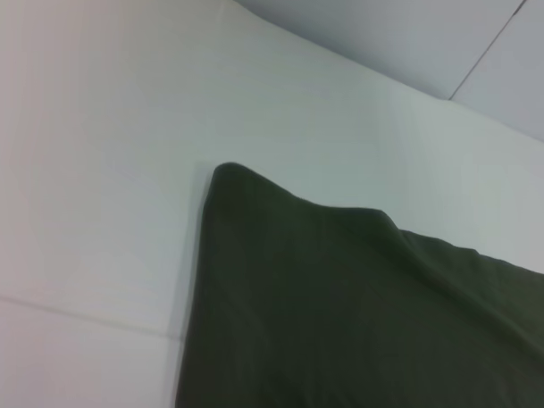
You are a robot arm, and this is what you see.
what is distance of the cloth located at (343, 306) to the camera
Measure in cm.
39.4cm

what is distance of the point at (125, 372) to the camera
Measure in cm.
28.2cm

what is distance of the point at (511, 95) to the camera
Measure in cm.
88.9cm

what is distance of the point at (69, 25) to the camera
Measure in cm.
51.4cm

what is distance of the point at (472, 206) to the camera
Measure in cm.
63.0cm

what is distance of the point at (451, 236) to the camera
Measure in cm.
55.6cm

